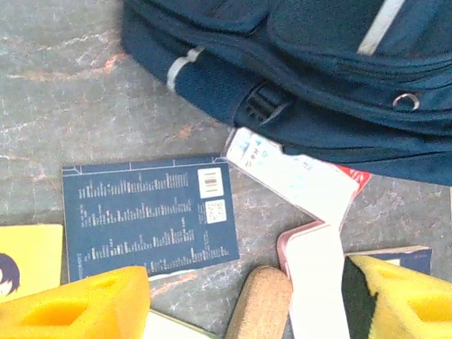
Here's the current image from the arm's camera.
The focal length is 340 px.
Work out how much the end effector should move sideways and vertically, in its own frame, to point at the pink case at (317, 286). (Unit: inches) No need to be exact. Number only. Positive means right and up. (+4, -11)
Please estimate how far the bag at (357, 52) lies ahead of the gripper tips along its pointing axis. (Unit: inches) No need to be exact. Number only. 6
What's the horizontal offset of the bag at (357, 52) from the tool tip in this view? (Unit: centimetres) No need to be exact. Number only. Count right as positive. +7
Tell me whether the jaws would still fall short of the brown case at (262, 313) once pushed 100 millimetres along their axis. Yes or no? Yes.
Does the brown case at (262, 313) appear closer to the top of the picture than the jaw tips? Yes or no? No.
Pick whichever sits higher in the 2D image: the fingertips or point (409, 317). The fingertips.
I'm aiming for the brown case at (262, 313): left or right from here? right
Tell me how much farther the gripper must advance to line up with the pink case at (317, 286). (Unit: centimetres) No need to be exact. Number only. 25
